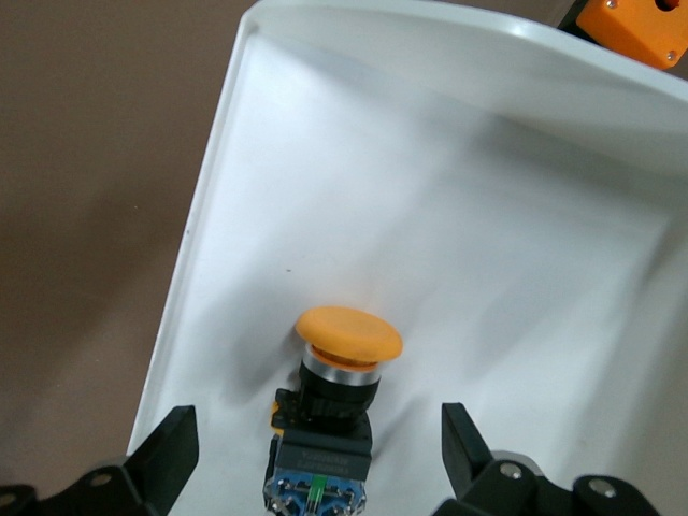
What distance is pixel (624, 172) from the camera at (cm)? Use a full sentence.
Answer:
The distance between the lens and pixel (624, 172) is 16.9 cm.
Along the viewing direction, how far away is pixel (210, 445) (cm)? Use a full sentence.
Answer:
Along the camera's viewing axis, pixel (210, 445) is 17.3 cm out.
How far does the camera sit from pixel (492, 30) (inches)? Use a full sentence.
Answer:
Along the camera's viewing axis, pixel (492, 30) is 3.9 in out.
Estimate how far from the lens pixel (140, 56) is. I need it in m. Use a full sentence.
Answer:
Pixel (140, 56) appears at a camera distance of 0.332 m.
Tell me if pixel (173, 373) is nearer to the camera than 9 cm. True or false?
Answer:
false
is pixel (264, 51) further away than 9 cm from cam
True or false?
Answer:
true
